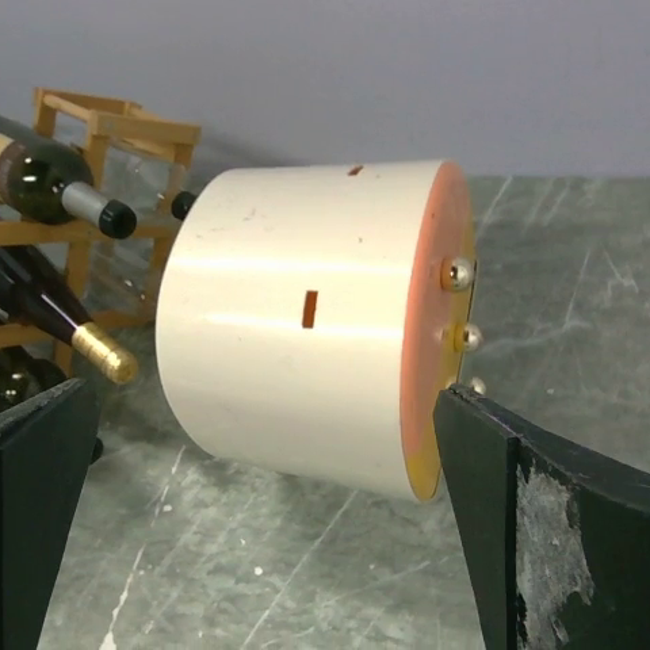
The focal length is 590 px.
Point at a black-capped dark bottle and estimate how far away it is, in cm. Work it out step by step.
Location: (20, 163)
Edge pixels: (22, 211), (55, 141)
Apparent span = √((55 − 22)² + (211 − 141)²) = 77 px
Actual span ≈ 6.7 cm
Depth = focal length × actual span ÷ apparent span = 590 × 6.7 ÷ 77 = 51.3 cm
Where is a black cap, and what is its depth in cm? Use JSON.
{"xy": [115, 220], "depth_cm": 45.3}
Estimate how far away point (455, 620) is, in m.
0.441
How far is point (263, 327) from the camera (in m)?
0.351
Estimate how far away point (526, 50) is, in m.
0.560
